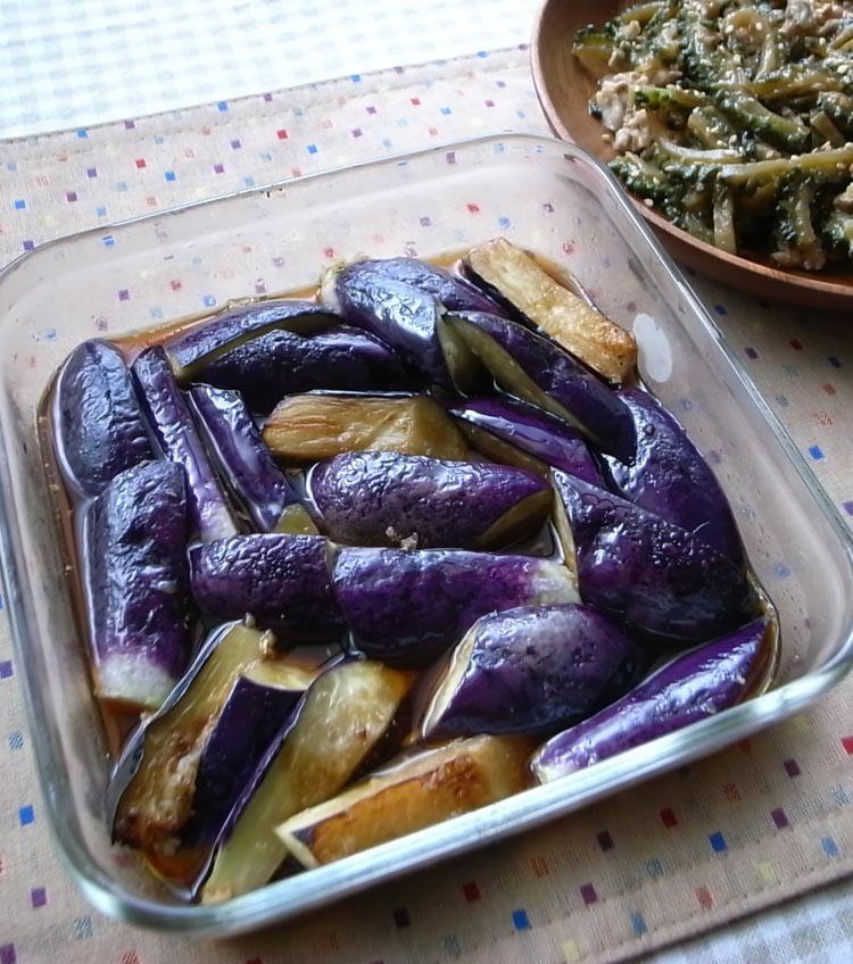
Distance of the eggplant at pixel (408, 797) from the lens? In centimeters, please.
33.6 cm
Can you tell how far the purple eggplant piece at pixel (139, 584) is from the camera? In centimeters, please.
36.4 cm
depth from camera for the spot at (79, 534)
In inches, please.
15.5 in
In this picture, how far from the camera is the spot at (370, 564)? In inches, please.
14.2 in
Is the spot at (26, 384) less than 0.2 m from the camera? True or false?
false
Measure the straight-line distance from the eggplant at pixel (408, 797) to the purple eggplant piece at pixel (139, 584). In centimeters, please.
8.5 cm
